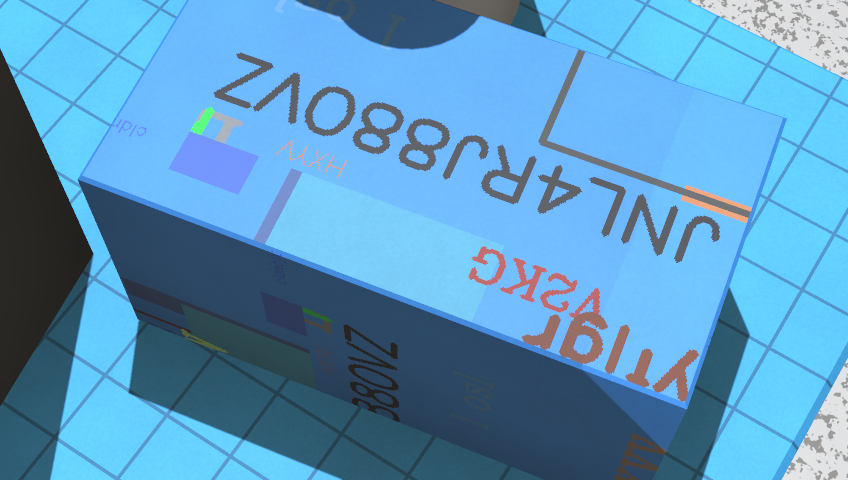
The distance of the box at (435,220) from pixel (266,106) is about 4cm.
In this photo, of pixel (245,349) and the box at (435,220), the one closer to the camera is the box at (435,220).
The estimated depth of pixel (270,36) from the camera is 29cm.
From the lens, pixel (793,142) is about 36cm away.
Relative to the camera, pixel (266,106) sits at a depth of 28cm.
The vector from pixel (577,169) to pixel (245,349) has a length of 9cm.
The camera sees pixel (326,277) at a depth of 27cm.
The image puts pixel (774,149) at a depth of 28cm.
